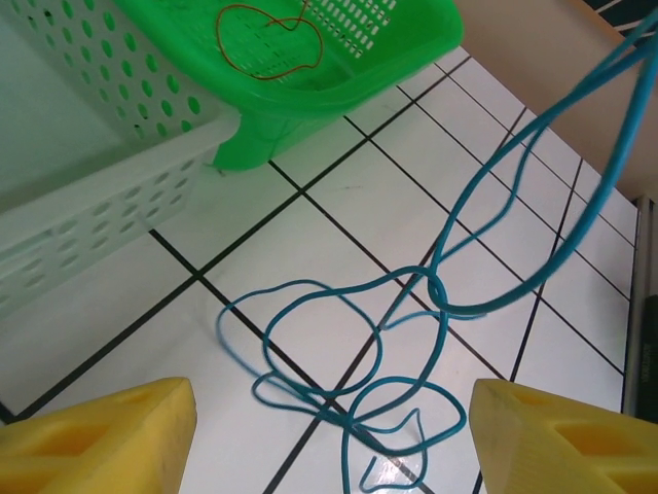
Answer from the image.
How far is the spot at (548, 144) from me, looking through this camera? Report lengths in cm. 50.9 centimetres, roughly.
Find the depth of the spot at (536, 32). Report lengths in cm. It's 53.4 centimetres away.
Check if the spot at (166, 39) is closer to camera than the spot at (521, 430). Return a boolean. false
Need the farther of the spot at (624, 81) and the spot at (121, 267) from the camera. It would be the spot at (624, 81).
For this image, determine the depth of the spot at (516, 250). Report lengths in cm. Roughly 36.6 centimetres.
